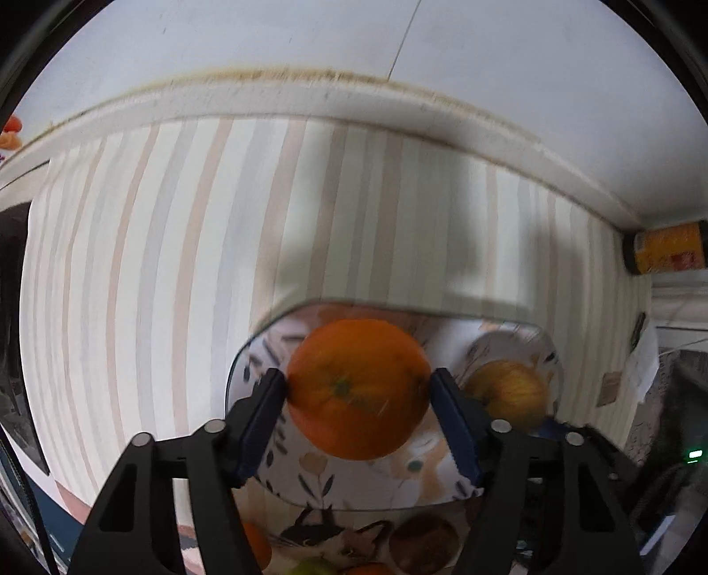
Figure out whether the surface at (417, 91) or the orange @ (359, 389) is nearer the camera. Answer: Comparing the orange @ (359, 389) with the surface at (417, 91), the nearer to the camera is the orange @ (359, 389).
